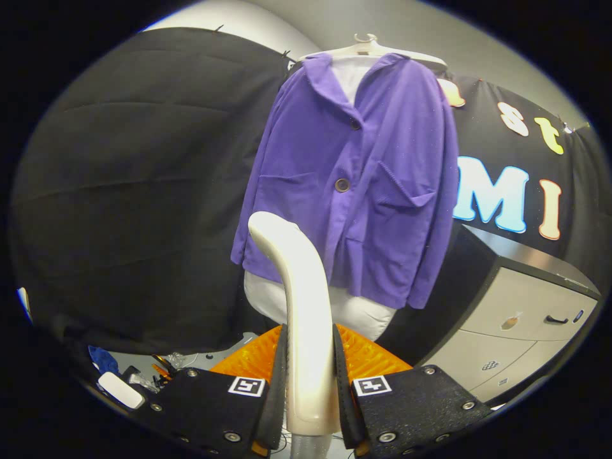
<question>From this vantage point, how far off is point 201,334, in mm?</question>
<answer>1017</answer>
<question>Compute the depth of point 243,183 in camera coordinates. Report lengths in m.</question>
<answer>0.933</answer>
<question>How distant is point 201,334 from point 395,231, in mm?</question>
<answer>1294</answer>
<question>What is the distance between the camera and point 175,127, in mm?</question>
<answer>606</answer>
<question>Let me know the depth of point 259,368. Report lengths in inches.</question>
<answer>3.2</answer>
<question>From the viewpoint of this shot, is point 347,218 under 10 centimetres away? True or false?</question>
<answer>False.</answer>
